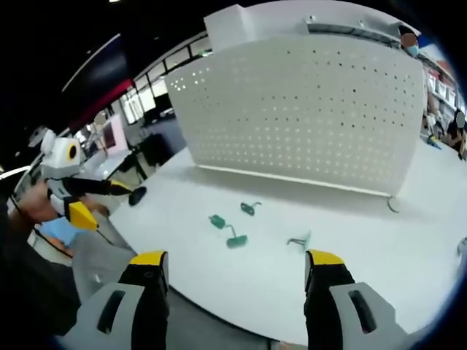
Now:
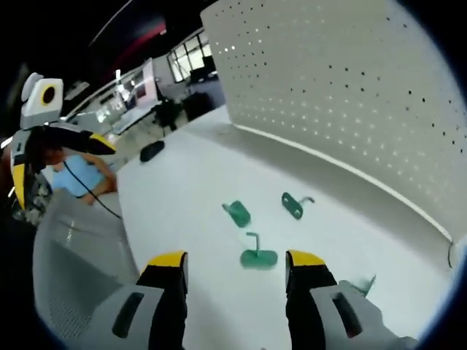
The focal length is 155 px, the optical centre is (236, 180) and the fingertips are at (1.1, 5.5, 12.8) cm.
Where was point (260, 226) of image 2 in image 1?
[232, 222]
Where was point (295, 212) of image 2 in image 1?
[249, 212]
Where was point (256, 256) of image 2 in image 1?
[235, 240]
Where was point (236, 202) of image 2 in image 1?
[215, 215]
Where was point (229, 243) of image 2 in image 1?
[216, 238]
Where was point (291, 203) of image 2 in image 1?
[246, 207]
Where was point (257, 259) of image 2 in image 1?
[236, 242]
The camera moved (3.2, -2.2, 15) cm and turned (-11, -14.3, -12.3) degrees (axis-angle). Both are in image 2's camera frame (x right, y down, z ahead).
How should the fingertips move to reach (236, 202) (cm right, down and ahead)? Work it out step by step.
Match in image 1: (215, 215)
Lens distortion: too large to triangulate
Depth ≈ 23.3 cm
Right of the camera = (x - centre x) * depth / focal length = (236 - 236) * 23.3 / 155 = 0.0 cm
Down from the camera = (y - centre y) * depth / focal length = (202 - 180) * 23.3 / 155 = 3.3 cm
From the fingertips = (right, down, depth) - fingertips = (0.0, 3.3, 23.3) - (1.1, 5.5, 12.8) = (-1.1, -2.2, 10.5) cm
Would closing now pinch that exact spot? no
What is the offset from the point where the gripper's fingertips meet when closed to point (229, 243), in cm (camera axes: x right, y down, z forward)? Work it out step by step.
Match in image 1: (216, 238)
Lens distortion: small
Corrected for the turn = (216, 238) rotated by (11, 14.3, 12.3) degrees = (247, 205)
Shift in y = 205 - 243 = -38 px
Pixels from centre = 205 - 180 = 25 px
Depth = (focal length * move down - pixels from centre * move ahead) / shift = (155 * (-2.2) - 25 * 15) / (-38) = (-341 - 375) / (-38) = -716 / (-38) = 18.8 cm
Right of the camera ≈ -0.9 cm
Down from the camera ≈ 8.1 cm
From the fingertips = (right, down, depth) - fingertips = (-0.9, 8.1, 18.8) - (1.1, 5.5, 12.8) = (-2.0, 2.6, 6.0) cm
Would closing now pinch that exact spot? no
